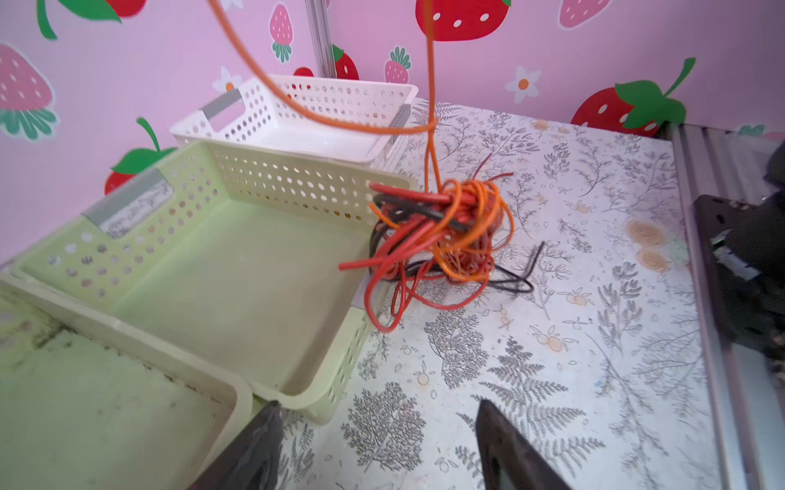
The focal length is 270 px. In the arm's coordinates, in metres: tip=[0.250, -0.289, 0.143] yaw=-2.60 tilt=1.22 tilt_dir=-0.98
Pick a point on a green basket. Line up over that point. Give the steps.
Green basket: pixel (208, 254)
Going straight down, the gripper lands at: (402, 474)
Offset right in the picture ≈ -0.219 m
Offset up in the picture ≈ 0.205 m
Picture right, in the arm's axes = (cos(yaw), sin(yaw)) = (cos(-2.60), sin(-2.60)) = (-0.857, -0.516)
Picture up, in the arm's axes = (-sin(yaw), cos(yaw)) = (0.516, -0.857)
Move = offset right × picture right + offset up × picture up = -0.219 × (-0.857, -0.516) + 0.205 × (0.516, -0.857) = (0.293, -0.063) m
Target = tip + move = (0.250, -0.289) + (0.293, -0.063) = (0.543, -0.352) m
Distance to move = √(0.293² + (-0.063)²) = 0.300 m
Lined up before moving (within 0.02 m)? 0.300 ≥ 0.02, so no
